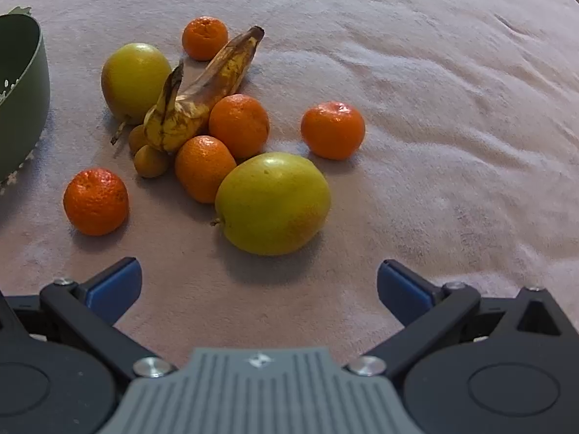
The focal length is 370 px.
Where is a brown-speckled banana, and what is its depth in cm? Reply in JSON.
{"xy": [177, 118], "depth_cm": 23.5}
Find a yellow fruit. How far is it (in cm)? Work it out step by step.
Position in the image: (272, 204)
Edge pixels: (221, 224), (327, 184)
Span in pixels = √((327 - 221)² + (224 - 184)²) = 113 px
Actual span ≈ 6.9 cm
Depth = focal length × actual span / span in pixels = 370 × 6.9 / 113 = 22.6 cm
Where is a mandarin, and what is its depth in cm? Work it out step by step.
Position in the image: (332, 127)
Edge pixels: (301, 122), (363, 138)
Span in pixels = √((363 - 301)² + (138 - 122)²) = 64 px
Actual span ≈ 4.9 cm
Depth = focal length × actual span / span in pixels = 370 × 4.9 / 64 = 28.3 cm
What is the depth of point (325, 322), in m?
0.22
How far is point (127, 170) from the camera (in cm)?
27.7
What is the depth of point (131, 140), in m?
0.28
